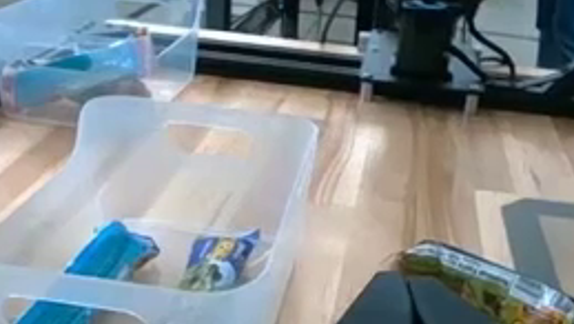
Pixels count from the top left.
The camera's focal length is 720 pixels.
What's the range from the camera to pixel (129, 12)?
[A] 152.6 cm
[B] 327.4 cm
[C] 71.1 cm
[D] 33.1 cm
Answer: C
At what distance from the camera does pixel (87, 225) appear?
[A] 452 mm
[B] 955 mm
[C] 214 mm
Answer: A
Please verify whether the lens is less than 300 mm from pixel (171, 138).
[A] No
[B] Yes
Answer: A
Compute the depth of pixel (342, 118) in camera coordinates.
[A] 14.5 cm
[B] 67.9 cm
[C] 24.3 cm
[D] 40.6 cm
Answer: B
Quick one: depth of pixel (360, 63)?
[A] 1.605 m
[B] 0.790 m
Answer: B
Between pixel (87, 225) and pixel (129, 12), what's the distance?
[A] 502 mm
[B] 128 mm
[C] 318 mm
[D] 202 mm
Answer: C
